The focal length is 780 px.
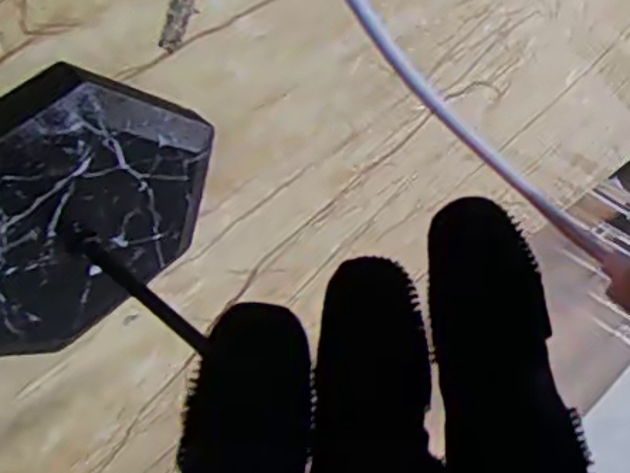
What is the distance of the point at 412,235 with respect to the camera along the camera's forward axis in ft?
1.482

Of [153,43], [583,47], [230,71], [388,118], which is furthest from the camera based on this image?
[583,47]

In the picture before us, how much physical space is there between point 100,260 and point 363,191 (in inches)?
6.30

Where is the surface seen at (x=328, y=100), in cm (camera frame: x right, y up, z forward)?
(0.7, 5.3, 31.4)

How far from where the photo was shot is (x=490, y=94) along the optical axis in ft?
1.355

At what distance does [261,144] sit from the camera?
0.304 m

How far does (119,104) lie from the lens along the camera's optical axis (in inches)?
9.06

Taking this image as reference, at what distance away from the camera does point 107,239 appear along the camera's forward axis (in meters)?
0.255

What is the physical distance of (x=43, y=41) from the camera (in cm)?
21.7

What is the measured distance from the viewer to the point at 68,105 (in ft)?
0.721

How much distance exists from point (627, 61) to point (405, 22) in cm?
30.5

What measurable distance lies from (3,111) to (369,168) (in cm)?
18.2

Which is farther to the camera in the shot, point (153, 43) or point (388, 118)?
point (388, 118)

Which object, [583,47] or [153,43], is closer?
[153,43]

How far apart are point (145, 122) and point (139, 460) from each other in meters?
0.205

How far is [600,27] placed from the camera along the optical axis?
1.522 ft

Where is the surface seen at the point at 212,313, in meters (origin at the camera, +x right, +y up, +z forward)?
(-0.040, -0.032, 0.354)
